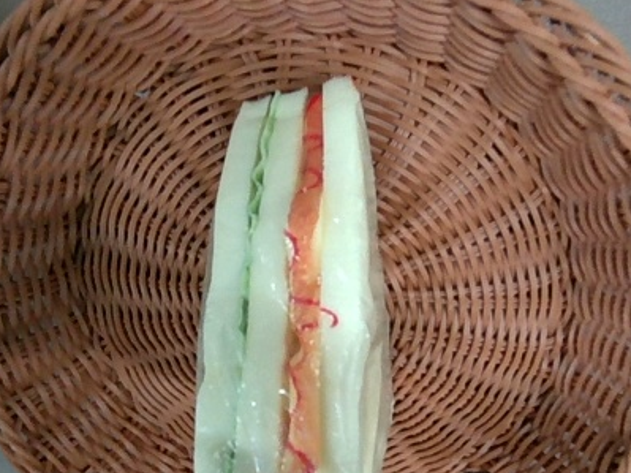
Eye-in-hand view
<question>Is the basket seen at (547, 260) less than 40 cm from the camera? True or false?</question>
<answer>true</answer>
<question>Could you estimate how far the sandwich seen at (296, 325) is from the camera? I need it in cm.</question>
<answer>That's 17.9 cm.</answer>
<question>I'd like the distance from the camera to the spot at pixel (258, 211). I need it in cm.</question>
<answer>Looks like 20.0 cm.</answer>
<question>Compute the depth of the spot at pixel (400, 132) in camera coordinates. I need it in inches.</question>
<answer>That's 9.5 in.</answer>
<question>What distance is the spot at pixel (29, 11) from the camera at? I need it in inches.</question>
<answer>About 8.4 in.</answer>
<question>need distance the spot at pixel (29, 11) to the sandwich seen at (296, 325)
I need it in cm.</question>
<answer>About 13.6 cm apart.</answer>
